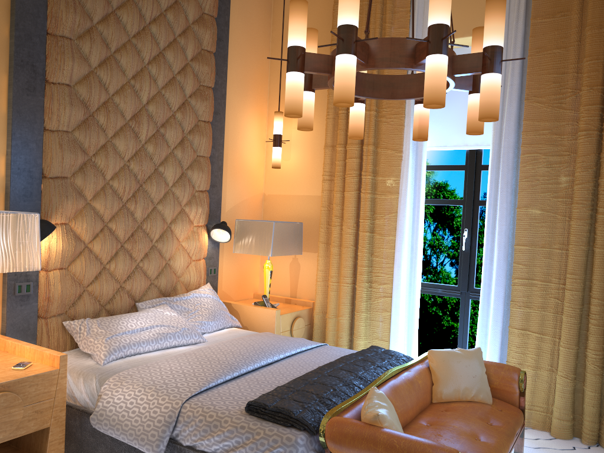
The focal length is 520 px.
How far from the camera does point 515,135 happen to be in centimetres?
392

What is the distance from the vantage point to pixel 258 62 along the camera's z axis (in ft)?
16.7

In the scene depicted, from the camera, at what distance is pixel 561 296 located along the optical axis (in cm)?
376

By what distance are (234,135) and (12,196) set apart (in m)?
2.19

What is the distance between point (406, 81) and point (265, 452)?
2.00 m

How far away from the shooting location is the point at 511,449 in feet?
9.43

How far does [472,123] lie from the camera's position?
265 cm

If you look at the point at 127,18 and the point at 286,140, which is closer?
the point at 127,18

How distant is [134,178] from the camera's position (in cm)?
379

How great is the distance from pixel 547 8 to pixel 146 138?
3.07 m

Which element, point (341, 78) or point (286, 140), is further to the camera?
point (286, 140)

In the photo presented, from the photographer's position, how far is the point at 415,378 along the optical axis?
305 centimetres

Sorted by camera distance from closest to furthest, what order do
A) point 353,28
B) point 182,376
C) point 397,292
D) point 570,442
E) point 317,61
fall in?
1. point 353,28
2. point 317,61
3. point 182,376
4. point 570,442
5. point 397,292

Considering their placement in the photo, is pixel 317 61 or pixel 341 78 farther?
pixel 317 61

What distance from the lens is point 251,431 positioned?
236 cm

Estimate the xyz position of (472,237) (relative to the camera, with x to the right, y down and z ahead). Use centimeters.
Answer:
(145, 0, 446)

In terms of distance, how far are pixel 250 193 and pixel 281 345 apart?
6.55 feet

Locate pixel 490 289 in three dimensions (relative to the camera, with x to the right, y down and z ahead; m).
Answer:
(1.47, 0.40, 4.08)

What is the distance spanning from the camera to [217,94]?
14.9 ft

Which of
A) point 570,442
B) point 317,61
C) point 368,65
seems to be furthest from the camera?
point 570,442

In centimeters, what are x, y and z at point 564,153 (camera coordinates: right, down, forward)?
(188, -60, 374)

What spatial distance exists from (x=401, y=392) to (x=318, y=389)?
1.61 feet

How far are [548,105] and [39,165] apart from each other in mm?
3479
